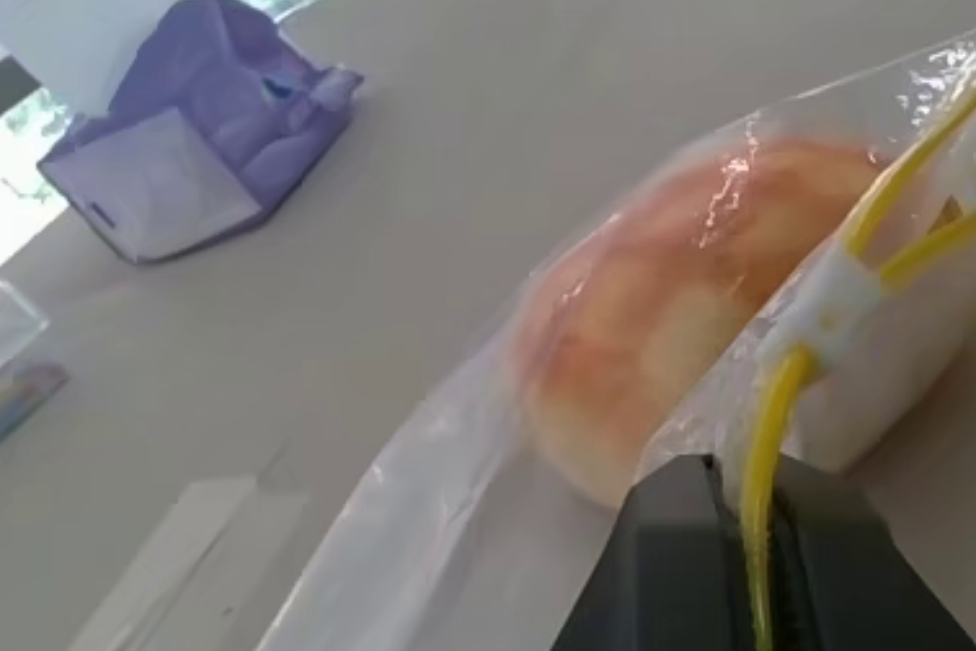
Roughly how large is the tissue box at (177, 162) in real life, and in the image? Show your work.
Actual size: about 12.5 cm
Edge pixels: (109, 244), (283, 37)
Size in pixels = sqrt((283 - 109)^2 + (244 - 37)^2) = 270 px
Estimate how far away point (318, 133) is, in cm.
46.5
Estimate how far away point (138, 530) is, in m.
0.291
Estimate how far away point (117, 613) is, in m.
0.264
